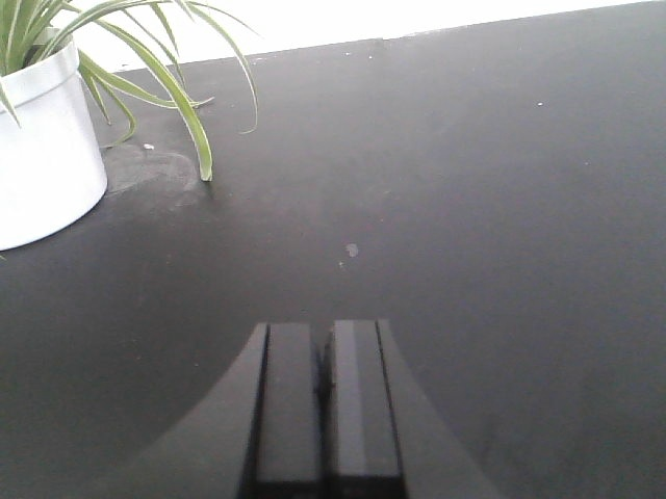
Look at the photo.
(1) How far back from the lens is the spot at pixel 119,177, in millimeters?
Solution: Looks like 488 millimeters.
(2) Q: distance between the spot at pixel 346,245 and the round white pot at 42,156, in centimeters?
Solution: About 24.2 centimeters.
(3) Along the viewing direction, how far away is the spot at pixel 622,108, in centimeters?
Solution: Roughly 46.4 centimeters from the viewpoint.
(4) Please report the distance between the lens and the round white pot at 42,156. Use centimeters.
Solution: 38.9 centimeters from the camera.
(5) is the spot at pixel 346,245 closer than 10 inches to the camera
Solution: Nope.
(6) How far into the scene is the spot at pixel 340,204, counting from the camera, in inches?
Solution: That's 15.8 inches.
